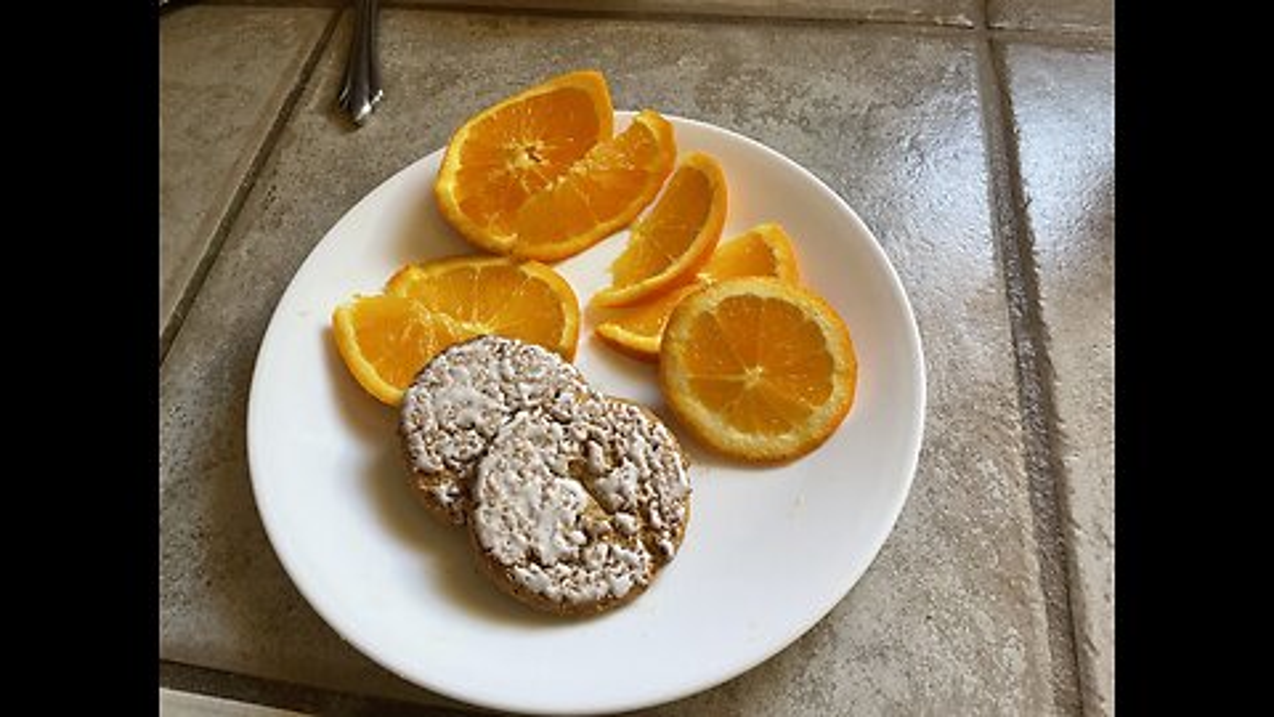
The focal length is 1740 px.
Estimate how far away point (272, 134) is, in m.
0.707
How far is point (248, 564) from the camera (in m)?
0.575
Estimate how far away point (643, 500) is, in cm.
53.8
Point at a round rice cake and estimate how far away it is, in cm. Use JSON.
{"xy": [579, 505], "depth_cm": 53.7}
